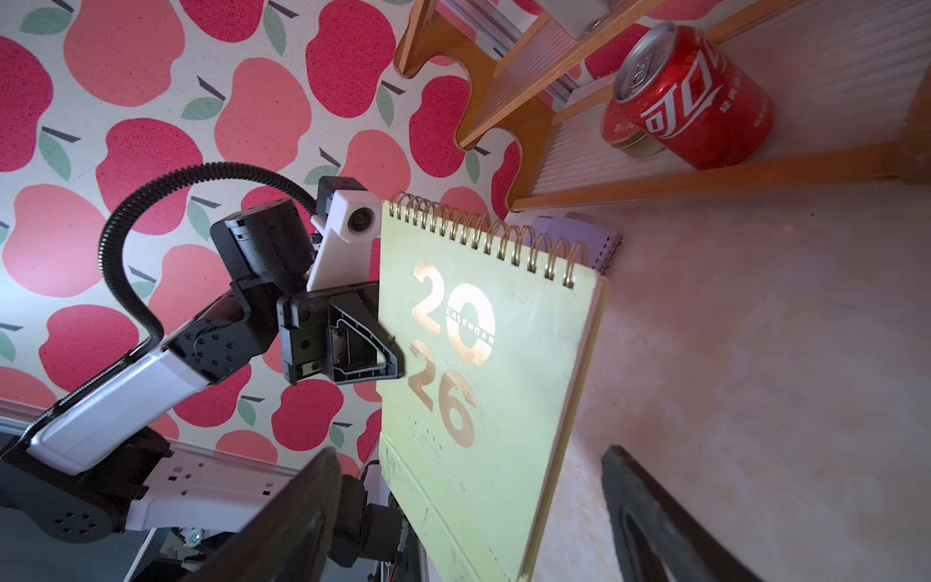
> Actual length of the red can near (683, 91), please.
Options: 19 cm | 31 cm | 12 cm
12 cm
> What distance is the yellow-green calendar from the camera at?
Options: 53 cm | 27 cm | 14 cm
14 cm
